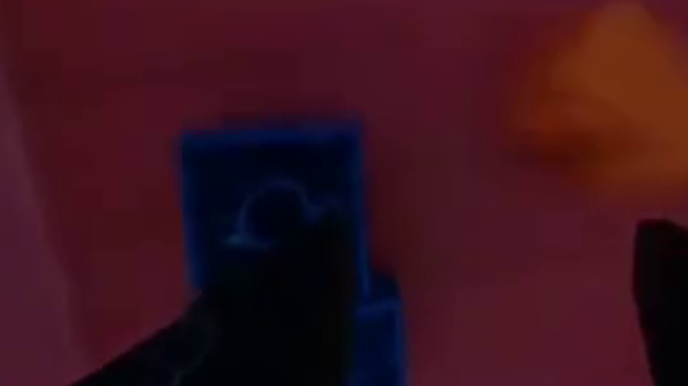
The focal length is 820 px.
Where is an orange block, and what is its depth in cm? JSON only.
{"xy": [629, 115], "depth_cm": 17.9}
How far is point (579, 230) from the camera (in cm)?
18.0
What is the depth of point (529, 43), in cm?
17.4
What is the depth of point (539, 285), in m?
0.18
